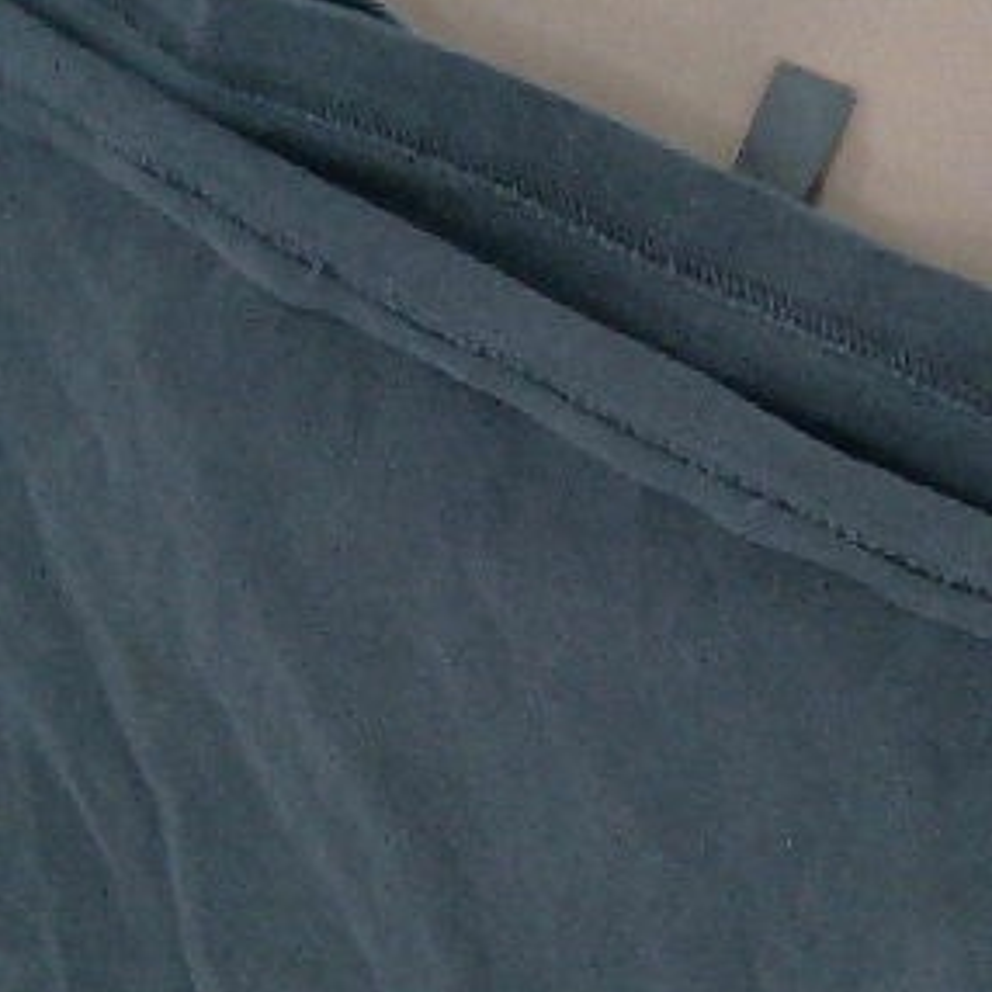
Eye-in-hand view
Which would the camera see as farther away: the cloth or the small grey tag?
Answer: the cloth
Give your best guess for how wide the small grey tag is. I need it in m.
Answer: about 0.016 m
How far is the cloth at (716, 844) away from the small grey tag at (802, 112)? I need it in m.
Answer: about 0.149 m
